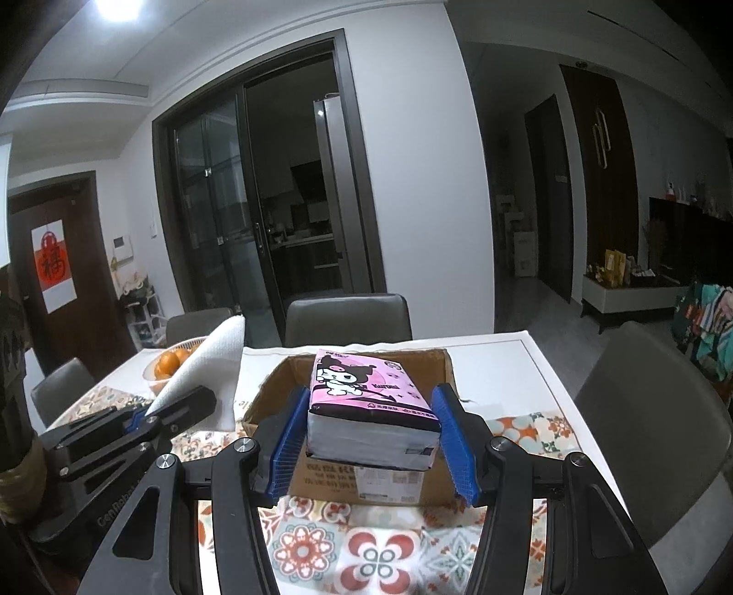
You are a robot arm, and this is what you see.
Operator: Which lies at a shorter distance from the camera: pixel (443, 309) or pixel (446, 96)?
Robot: pixel (446, 96)
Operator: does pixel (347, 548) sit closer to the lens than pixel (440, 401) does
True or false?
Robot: False
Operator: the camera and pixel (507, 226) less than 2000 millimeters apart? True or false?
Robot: False
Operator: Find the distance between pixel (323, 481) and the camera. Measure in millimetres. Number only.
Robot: 285
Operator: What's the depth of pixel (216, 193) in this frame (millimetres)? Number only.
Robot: 1551
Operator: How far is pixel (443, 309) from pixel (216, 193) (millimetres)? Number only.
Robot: 1616
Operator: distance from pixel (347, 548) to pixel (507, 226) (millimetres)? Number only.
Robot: 3737
